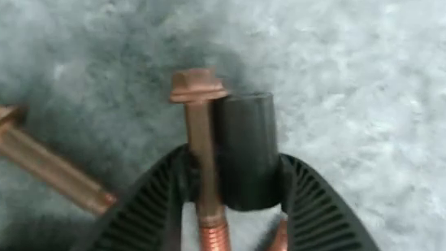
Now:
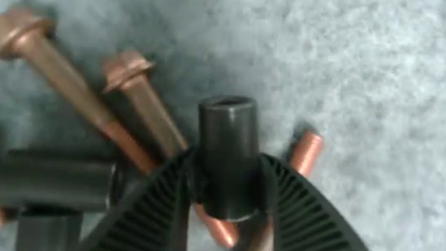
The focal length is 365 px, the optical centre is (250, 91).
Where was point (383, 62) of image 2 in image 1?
[363, 149]
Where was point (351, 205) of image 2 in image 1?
out of view
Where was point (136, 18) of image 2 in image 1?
[111, 106]
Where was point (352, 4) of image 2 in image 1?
[331, 89]
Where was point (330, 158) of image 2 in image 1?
out of view
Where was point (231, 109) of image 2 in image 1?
moved
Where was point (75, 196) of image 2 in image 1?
out of view
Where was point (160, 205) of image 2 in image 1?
on the gripper
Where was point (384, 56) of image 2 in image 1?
[363, 143]
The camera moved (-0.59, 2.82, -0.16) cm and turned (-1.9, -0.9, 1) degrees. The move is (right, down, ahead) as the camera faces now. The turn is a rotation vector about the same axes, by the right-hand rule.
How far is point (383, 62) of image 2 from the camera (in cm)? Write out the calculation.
Same point in image 1: (363, 149)
Lens distortion: small
With the camera's turn undone = (363, 149) rotated by (1.9, 0.9, -1) degrees = (370, 135)
Parallax in y = 135 - 62 = 73 px
Pixels from centre = 135 - 91 = 44 px
Depth = (focal length * move down - pixels from centre * move ahead) / parallax = (365 * 2.82 - 44 * (-0.16)) / 73 = (1029.3 - (-7.04)) / 73 = 1036.34 / 73 = 14.2 cm
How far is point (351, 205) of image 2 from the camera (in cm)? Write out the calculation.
Same point in image 1: out of view, so can't triangulate
Depth: about 13.3 cm
